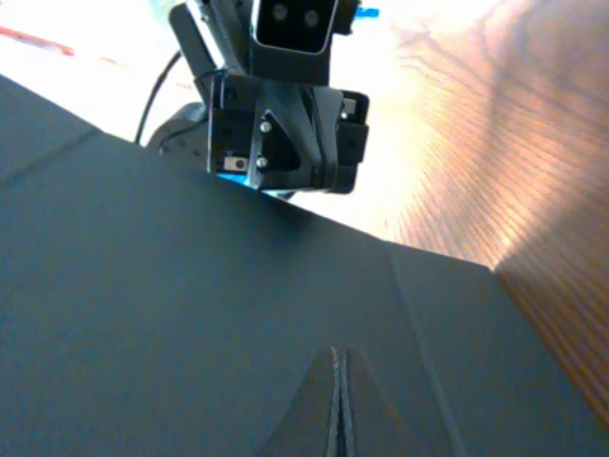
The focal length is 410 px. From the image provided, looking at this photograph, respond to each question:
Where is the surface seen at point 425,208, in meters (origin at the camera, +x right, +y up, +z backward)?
(0.125, 0.020, -0.413)

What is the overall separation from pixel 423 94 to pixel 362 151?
0.271m

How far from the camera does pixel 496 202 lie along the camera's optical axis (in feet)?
0.939

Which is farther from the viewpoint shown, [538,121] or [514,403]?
[538,121]

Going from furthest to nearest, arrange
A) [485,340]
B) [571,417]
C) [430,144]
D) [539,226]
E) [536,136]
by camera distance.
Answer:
[430,144] → [536,136] → [539,226] → [485,340] → [571,417]

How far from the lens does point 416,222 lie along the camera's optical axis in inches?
16.84

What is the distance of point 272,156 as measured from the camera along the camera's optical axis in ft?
0.793

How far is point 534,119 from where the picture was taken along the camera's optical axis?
0.263 meters

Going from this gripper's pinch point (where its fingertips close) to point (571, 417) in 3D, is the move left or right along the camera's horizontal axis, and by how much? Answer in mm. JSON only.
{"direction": "right", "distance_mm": 108}

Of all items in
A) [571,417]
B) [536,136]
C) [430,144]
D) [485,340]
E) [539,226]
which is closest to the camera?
[571,417]

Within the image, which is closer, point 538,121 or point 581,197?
point 581,197

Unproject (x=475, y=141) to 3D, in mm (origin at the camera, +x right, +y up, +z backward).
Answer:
(145, 74, -339)

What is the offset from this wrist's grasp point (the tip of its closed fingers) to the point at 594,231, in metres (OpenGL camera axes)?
(0.138, 0.033, -0.099)

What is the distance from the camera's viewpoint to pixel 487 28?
363mm

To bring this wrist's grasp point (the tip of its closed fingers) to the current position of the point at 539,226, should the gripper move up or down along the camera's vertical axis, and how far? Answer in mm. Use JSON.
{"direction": "up", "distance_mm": 36}

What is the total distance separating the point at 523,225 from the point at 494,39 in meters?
0.191

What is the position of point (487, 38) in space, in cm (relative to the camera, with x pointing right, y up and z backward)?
(16.6, 17.2, -35.8)

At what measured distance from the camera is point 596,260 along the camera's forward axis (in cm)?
18.9

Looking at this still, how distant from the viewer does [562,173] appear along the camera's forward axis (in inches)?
8.89

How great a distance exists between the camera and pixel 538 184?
0.245m

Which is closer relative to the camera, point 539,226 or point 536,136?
point 539,226

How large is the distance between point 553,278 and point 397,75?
50.8cm

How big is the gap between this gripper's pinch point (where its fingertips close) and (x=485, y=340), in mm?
142

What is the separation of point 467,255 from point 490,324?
99 mm

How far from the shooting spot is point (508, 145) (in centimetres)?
28.7

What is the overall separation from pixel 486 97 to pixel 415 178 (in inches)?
5.48
